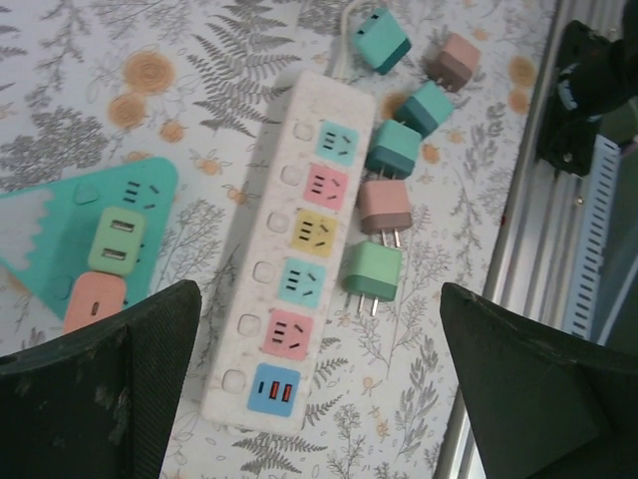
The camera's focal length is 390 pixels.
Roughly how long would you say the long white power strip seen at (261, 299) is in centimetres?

Approximately 29.5 cm

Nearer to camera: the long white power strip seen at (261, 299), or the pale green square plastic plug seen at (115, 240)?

The pale green square plastic plug

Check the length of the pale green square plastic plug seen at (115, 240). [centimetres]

Approximately 4.0 cm

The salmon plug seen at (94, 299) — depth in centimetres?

Approximately 22.9 cm

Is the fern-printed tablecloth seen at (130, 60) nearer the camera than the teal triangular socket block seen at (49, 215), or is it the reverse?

The teal triangular socket block

